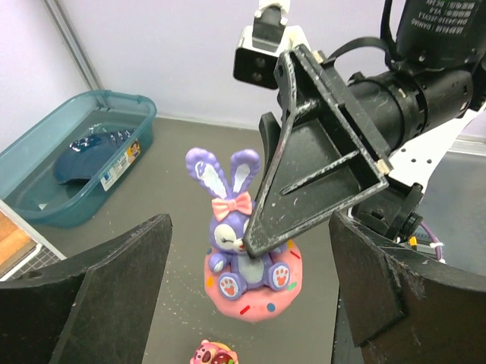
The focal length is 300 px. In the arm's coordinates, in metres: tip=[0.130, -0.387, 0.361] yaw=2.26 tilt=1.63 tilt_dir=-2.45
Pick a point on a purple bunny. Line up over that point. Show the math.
Purple bunny: pixel (233, 205)
Where the gripper would land: (250, 230)
Error right in the image: about -0.009 m
Error up in the image: about 0.013 m
Image right, in the arm's axes = (cos(yaw), sin(yaw)) = (cos(2.26), sin(2.26)) = (-0.636, 0.772)
Image up, in the arm's axes = (-sin(yaw), cos(yaw)) = (-0.772, -0.636)
Move = error right * image right + error up * image up = -0.009 * (-0.636, 0.772) + 0.013 * (-0.772, -0.636) = (-0.004, -0.015) m
Goal = tip + move = (0.130, -0.387) + (-0.004, -0.015) = (0.126, -0.402) m
Distance to move = sqrt((-0.004)^2 + (-0.015)^2) = 0.016 m
Lined up already (within 0.02 m)? 0.016 < 0.02, so yes
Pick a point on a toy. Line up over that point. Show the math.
Toy: pixel (270, 278)
Where the gripper would land: (250, 230)
Error right in the image: about 0.009 m
Error up in the image: about -0.017 m
Image right, in the arm's axes = (cos(yaw), sin(yaw)) = (cos(2.26), sin(2.26)) = (-0.636, 0.772)
Image up, in the arm's axes = (-sin(yaw), cos(yaw)) = (-0.772, -0.636)
Move = error right * image right + error up * image up = 0.009 * (-0.636, 0.772) + (-0.017) * (-0.772, -0.636) = (0.007, 0.018) m
Goal = tip + move = (0.130, -0.387) + (0.007, 0.018) = (0.137, -0.369) m
Distance to move = sqrt(0.007^2 + 0.018^2) = 0.019 m
Lined up already (within 0.02 m)? 0.019 < 0.02, so yes
